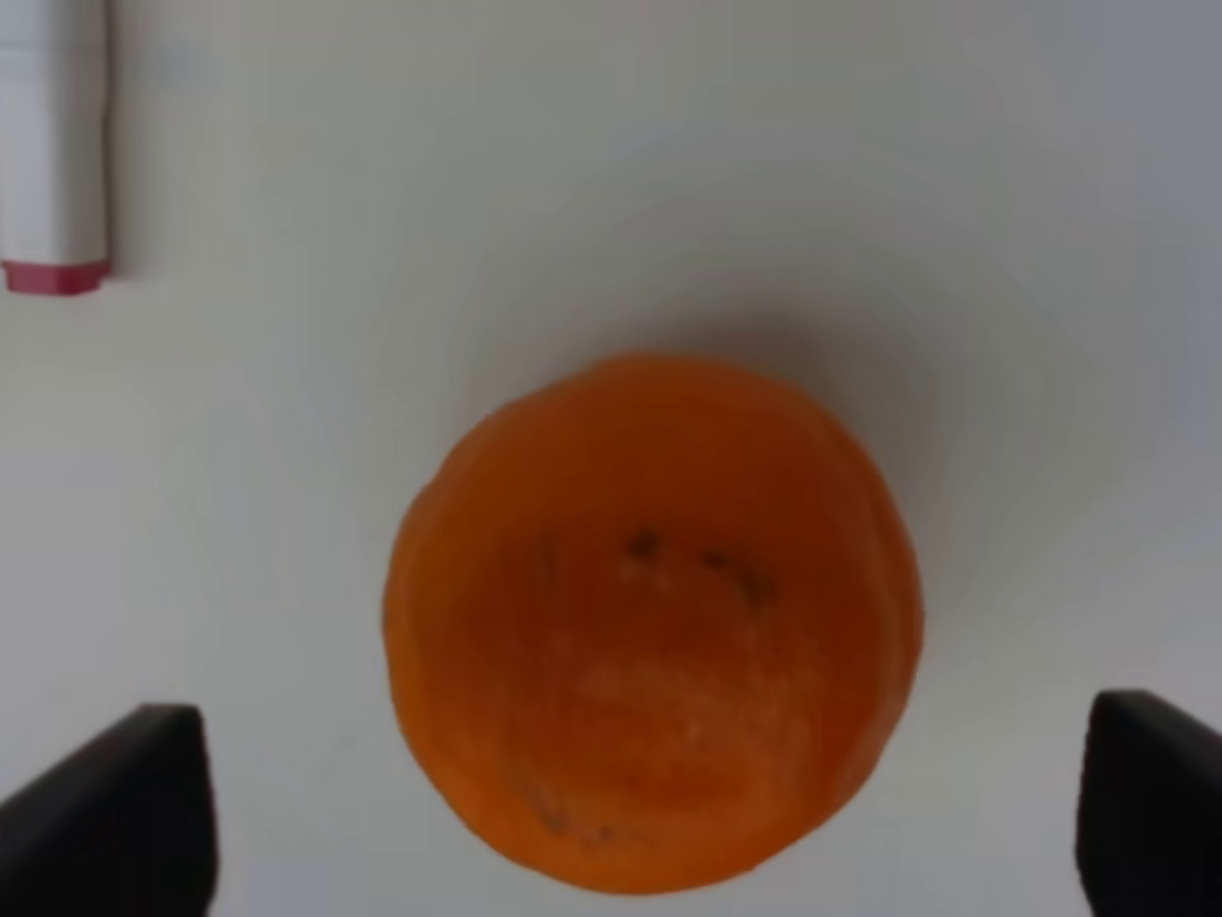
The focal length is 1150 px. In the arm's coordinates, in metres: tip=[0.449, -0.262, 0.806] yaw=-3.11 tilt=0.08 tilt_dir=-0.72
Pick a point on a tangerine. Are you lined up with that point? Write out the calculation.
Tangerine: pixel (653, 619)
Where the gripper would land: (655, 633)
Error right in the picture ≈ 0.000 m
Error up in the picture ≈ 0.001 m
Picture right, in the arm's axes = (cos(yaw), sin(yaw)) = (cos(-3.11), sin(-3.11)) = (-1.000, -0.032)
Picture up, in the arm's axes = (-sin(yaw), cos(yaw)) = (0.032, -1.000)
Move = error right * picture right + error up * picture up = 0.000 * (-1.000, -0.032) + 0.001 * (0.032, -1.000) = (0.000, -0.001) m
Target = tip + move = (0.449, -0.262) + (0.000, -0.001) = (0.449, -0.263) m
Length of the move = sqrt(0.000^2 + (-0.001)^2) = 0.001 m
Lined up (within 0.02 m)? 0.001 < 0.02, so yes
